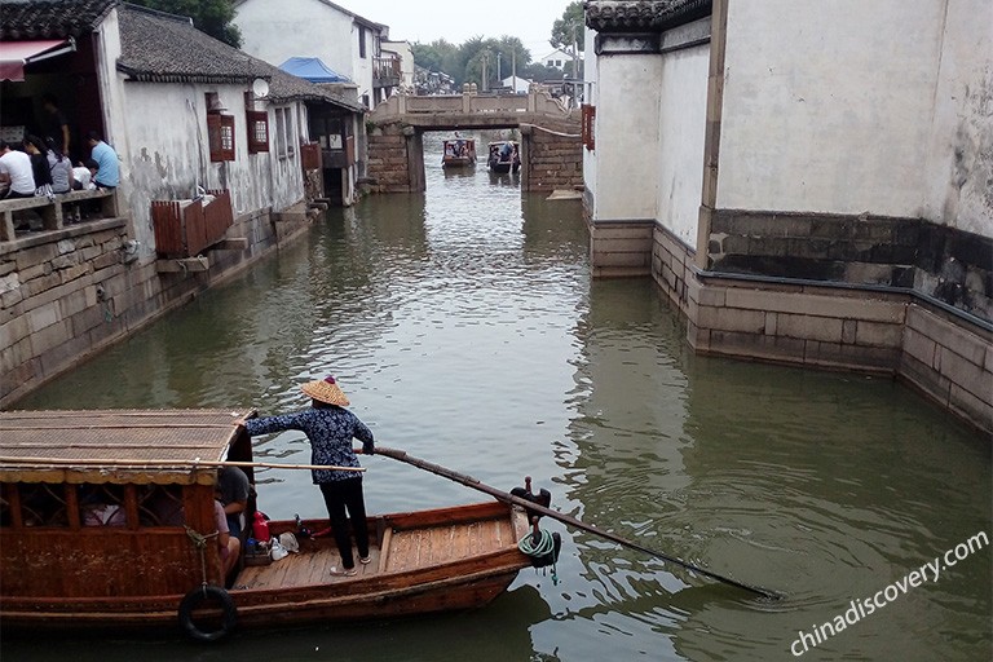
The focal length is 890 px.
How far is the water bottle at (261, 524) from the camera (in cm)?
778.1
